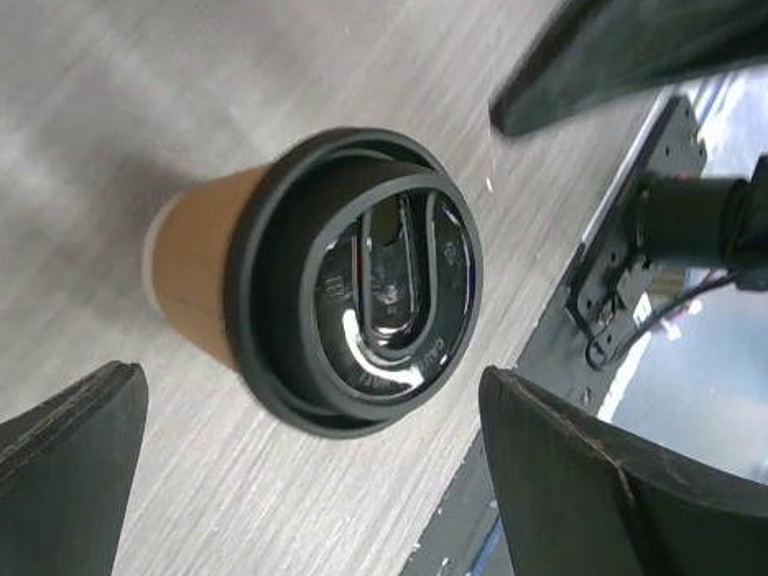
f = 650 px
L/R of the black lid at (354, 270) w.r.t. gripper:
Right
